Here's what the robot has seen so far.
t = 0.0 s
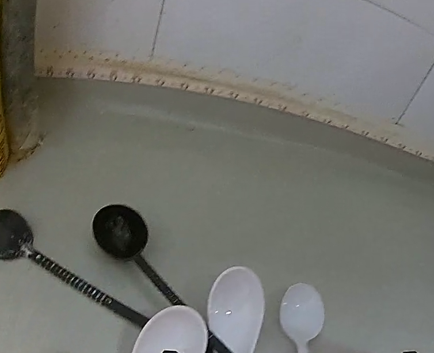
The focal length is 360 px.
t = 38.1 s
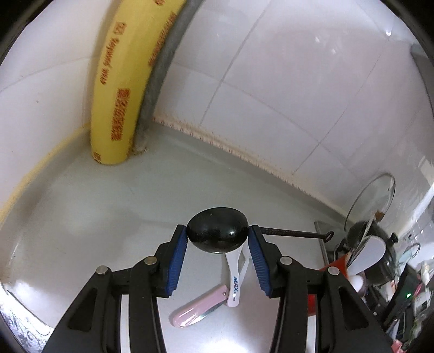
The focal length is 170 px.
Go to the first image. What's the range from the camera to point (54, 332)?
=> 0.196 m
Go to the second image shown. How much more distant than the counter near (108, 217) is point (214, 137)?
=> 0.194 m
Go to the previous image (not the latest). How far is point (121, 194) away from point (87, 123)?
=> 0.118 m
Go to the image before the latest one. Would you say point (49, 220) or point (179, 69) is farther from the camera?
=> Point (179, 69)
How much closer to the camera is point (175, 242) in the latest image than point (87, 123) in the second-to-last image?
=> 0.274 m
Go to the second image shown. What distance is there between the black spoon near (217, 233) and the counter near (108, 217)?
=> 0.201 m
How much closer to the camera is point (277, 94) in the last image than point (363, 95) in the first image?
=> 0.056 m
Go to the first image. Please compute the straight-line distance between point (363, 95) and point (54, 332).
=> 0.381 m
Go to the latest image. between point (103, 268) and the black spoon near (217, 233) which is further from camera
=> The black spoon near (217, 233)
